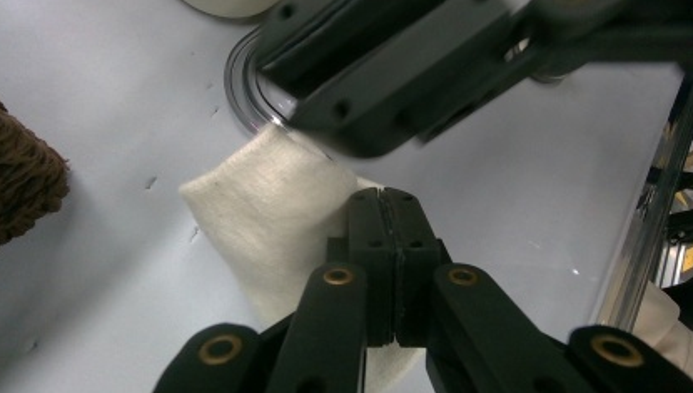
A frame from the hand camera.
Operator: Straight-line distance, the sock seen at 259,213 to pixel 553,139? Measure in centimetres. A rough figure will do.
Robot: The 3D distance between the sock seen at 259,213 and pixel 553,139 comes to 16 centimetres.
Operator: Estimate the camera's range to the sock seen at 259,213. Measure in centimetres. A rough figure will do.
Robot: Along the camera's viewing axis, the sock seen at 259,213 is 9 centimetres out.
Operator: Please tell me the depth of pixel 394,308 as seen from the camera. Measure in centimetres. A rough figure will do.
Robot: The camera is separated from pixel 394,308 by 7 centimetres.
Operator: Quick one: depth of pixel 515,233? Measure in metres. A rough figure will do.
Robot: The z-distance from the camera to pixel 515,233 is 0.16 metres.
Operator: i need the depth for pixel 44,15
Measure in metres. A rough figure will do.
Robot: Pixel 44,15 is at a depth of 0.13 metres.
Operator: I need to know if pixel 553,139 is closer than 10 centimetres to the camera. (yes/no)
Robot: no
